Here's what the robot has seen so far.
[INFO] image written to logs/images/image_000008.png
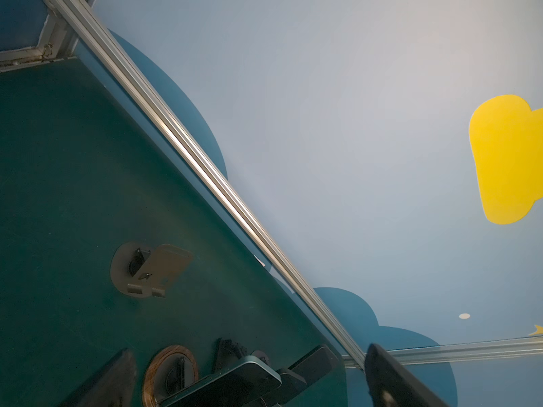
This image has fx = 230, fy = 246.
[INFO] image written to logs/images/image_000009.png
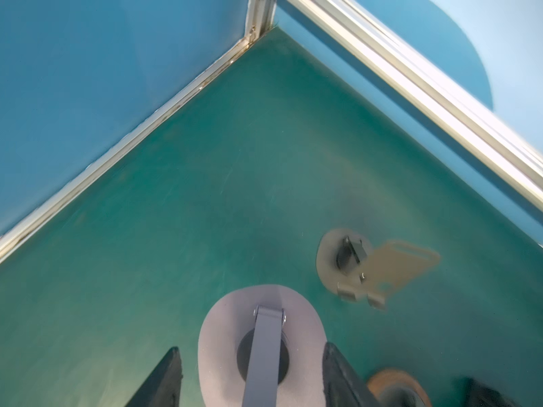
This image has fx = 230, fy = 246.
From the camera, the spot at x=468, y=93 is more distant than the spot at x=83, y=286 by 10.8 cm.
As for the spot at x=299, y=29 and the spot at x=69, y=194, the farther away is the spot at x=299, y=29.
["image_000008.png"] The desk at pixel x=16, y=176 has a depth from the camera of 25.5 cm.
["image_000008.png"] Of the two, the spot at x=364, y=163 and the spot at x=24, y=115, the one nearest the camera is the spot at x=24, y=115.
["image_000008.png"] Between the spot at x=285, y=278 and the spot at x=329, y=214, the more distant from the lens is the spot at x=285, y=278.
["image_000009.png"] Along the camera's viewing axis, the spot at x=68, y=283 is 21.2 cm out.
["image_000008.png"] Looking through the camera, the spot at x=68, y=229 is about 27.8 cm away.
